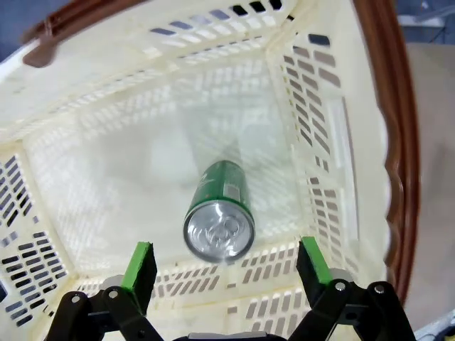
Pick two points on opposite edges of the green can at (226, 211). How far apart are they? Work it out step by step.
Actual span ≈ 4.3 cm
Opposite edges: (188, 211), (250, 211)
Span in pixels = 250 − 188 = 62 px
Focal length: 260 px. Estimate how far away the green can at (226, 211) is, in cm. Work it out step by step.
Depth = focal length × actual span ÷ span in pixels = 260 × 4.3 ÷ 62 = 18.0 cm
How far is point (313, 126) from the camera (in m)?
0.19
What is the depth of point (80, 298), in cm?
8.4
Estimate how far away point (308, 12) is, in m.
0.12
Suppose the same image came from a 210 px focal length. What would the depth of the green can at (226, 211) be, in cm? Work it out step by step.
Depth = focal length × actual span ÷ span in pixels = 210 × 4.3 ÷ 62 = 14.6 cm
